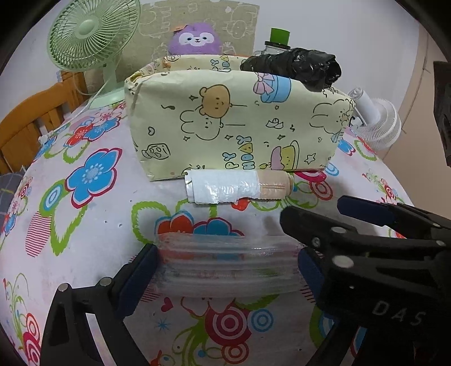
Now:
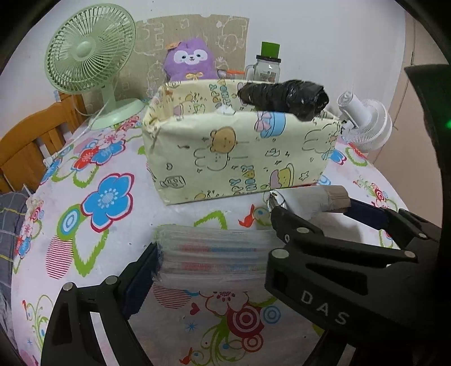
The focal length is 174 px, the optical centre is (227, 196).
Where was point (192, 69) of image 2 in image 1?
[197, 51]
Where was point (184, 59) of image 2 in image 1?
[189, 41]
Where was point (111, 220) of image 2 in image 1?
[92, 195]
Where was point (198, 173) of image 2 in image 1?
[185, 141]
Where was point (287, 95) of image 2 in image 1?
[293, 61]
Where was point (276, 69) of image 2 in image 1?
hidden
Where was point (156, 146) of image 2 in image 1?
[137, 106]
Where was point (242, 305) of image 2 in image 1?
[226, 306]
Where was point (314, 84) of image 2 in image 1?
[325, 53]
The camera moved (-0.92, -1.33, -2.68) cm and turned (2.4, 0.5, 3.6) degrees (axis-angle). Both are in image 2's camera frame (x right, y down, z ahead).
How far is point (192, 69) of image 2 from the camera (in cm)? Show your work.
Match in image 1: (197, 51)
Lens distortion: too large to triangulate
Depth by eye ≈ 34.5 cm
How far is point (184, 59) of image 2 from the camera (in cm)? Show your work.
Match in image 1: (189, 41)
Lens distortion: too large to triangulate
Depth by eye ≈ 33.5 cm
